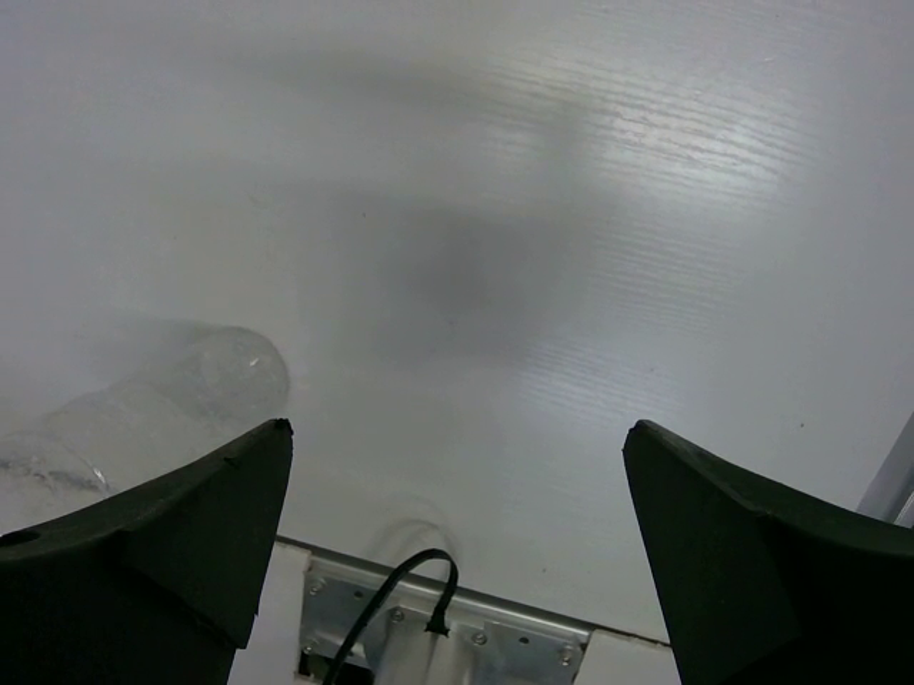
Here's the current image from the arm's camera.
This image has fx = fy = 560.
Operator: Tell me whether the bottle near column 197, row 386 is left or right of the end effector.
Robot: left
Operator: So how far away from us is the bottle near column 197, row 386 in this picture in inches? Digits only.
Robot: 14.3
